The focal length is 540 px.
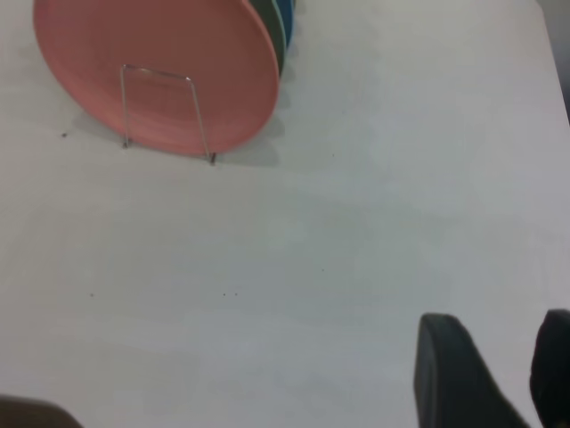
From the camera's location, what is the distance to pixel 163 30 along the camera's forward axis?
453 millimetres

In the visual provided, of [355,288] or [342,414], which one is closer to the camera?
[342,414]

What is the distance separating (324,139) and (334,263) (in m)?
0.139

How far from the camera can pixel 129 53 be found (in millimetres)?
479

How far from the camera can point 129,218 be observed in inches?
18.90

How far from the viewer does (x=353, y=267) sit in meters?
0.473

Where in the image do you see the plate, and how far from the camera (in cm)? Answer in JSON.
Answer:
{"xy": [159, 45], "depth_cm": 46.5}

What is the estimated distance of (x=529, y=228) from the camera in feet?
1.674

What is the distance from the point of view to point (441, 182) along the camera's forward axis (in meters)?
0.530

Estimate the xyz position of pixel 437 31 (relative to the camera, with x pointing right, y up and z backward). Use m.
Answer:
(0.186, 0.221, -0.646)

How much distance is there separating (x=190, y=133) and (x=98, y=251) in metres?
0.139

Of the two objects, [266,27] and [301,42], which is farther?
[301,42]

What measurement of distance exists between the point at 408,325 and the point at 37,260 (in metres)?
0.311

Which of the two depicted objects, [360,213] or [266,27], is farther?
[360,213]

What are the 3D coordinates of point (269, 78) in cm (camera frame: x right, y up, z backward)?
(-0.9, 11.5, -44.5)

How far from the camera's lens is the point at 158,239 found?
0.471 metres

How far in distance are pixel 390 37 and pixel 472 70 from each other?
101 millimetres

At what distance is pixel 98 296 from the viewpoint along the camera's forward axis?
440 millimetres
